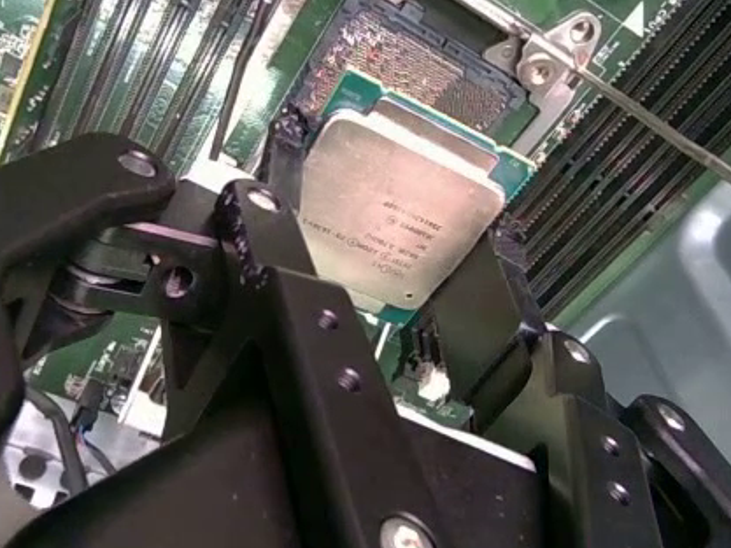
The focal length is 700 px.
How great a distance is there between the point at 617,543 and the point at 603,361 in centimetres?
13.7

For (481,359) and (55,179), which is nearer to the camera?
(55,179)

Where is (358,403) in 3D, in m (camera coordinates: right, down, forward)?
(-0.001, 0.014, 0.077)

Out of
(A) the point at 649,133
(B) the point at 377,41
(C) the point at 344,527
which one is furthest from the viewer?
(A) the point at 649,133

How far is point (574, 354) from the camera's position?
12.3 cm

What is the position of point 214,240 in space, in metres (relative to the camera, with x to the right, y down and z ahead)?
(-0.024, -0.005, 0.108)

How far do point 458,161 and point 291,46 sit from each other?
54 millimetres

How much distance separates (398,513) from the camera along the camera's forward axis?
6.6 cm

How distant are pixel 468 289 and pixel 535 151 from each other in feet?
0.19

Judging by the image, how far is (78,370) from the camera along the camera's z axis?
0.759ft

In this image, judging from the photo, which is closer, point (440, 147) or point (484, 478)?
point (484, 478)

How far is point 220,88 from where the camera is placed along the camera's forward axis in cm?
16.9

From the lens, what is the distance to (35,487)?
0.905ft

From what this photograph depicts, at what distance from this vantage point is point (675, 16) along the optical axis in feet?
0.54

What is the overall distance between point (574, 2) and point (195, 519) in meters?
0.15

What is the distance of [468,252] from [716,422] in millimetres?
75

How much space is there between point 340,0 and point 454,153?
0.05m

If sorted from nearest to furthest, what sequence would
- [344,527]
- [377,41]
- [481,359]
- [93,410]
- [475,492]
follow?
[344,527] < [475,492] < [481,359] < [377,41] < [93,410]

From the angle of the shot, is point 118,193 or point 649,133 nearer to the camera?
point 118,193

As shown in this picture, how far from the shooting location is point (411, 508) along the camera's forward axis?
6.7 cm

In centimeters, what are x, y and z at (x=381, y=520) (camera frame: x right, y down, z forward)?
(0.1, 2.2, 6.4)

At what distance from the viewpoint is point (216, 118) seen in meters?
0.17

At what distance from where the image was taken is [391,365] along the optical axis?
0.23m
